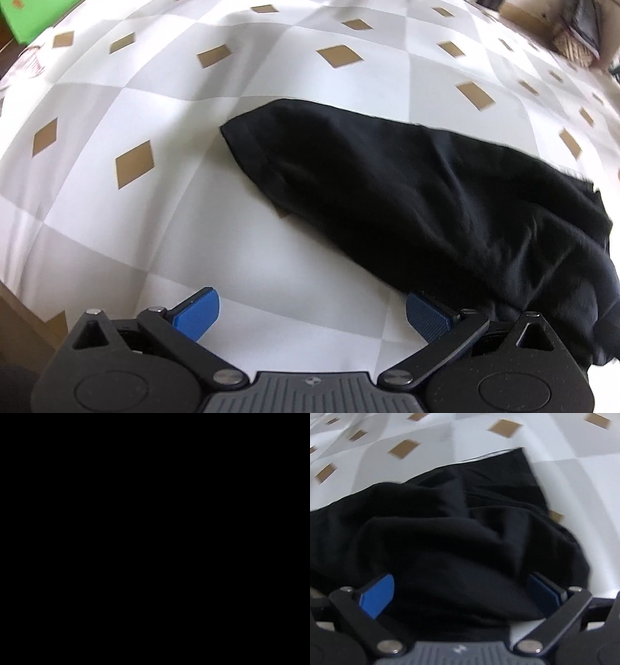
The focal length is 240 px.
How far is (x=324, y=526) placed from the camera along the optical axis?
0.826 ft

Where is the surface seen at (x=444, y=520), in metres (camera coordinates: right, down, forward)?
(-0.017, -0.015, 0.194)

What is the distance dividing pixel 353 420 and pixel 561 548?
0.695 metres

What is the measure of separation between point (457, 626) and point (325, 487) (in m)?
0.337

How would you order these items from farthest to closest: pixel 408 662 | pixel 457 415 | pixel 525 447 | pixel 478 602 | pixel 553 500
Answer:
pixel 457 415
pixel 525 447
pixel 553 500
pixel 478 602
pixel 408 662

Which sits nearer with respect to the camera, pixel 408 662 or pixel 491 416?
pixel 408 662

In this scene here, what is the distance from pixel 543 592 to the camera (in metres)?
0.122

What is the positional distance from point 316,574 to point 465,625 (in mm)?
182

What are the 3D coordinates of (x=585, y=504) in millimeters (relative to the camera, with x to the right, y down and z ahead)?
(139, -37, 248)

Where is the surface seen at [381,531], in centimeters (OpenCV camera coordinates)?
(-7.4, -0.6, 20.3)

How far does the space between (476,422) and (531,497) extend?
203mm

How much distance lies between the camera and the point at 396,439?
0.400 m

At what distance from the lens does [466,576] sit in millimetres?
193

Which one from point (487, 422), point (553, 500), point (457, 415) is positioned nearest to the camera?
point (553, 500)

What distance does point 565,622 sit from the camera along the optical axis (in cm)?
7.0

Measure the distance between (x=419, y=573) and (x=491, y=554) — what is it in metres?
0.062

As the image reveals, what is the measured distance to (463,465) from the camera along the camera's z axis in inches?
12.28

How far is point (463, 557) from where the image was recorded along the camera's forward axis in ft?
0.652

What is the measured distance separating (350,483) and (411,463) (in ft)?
0.361

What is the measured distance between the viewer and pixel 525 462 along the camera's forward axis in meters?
0.293

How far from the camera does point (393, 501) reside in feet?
0.739

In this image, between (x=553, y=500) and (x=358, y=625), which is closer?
(x=358, y=625)

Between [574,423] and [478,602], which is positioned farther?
[574,423]
